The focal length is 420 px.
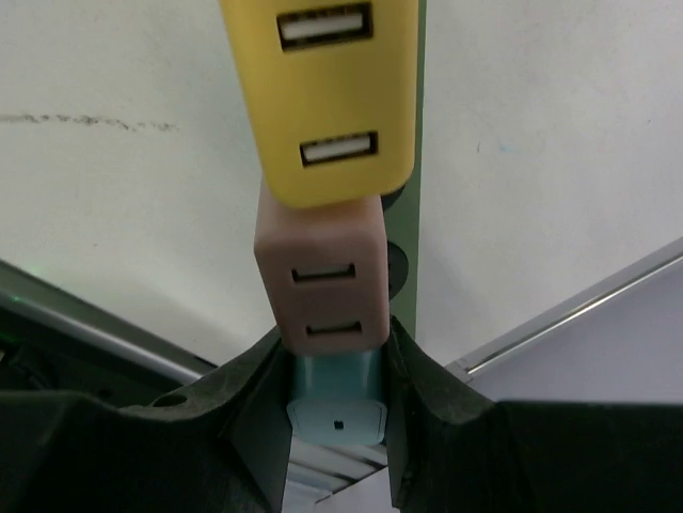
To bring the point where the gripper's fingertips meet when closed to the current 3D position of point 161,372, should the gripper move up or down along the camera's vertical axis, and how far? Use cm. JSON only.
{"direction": "down", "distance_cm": 4.0}

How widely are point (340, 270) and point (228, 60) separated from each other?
0.080 meters

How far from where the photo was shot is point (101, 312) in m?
0.183

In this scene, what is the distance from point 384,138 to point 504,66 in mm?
103

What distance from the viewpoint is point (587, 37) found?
14.1 cm

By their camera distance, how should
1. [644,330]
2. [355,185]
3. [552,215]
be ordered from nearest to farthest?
1. [355,185]
2. [552,215]
3. [644,330]

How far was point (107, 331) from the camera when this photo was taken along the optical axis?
187 mm

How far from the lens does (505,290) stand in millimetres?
237

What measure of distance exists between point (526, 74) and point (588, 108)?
35 millimetres

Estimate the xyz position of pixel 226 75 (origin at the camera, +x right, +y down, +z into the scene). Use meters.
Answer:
(-0.037, -0.054, 0.126)

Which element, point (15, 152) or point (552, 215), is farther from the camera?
point (552, 215)

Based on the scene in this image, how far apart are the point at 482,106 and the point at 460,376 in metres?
0.215

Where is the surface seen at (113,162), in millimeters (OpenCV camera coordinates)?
(-78, -30, 137)

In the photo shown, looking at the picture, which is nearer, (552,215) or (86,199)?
(86,199)

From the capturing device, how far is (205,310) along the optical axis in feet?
0.641

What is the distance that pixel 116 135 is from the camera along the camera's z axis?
13.1 centimetres

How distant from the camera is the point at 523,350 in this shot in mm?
316

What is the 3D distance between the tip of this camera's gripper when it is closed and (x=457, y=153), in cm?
7.7

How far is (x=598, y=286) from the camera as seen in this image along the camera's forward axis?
26.2 cm

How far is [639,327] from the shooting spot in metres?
0.290

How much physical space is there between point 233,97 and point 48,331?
12.5 centimetres

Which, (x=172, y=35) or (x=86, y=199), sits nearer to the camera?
(x=172, y=35)

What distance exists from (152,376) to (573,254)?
229 millimetres

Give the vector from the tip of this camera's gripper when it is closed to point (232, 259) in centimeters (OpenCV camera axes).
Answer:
(-4.5, -1.6, 2.8)

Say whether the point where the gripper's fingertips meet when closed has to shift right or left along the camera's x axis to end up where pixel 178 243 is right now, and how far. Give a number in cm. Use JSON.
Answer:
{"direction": "left", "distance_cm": 6.3}

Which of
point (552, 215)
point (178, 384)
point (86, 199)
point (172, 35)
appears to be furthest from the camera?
point (552, 215)

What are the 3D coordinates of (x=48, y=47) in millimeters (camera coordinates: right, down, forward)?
(-81, -56, 111)
